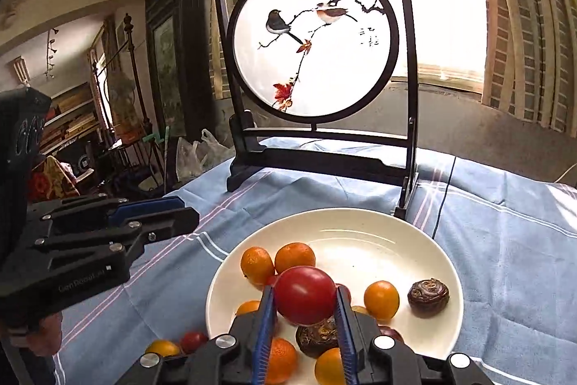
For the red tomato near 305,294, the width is 0.028 meters.
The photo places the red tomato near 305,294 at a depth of 0.107 meters.
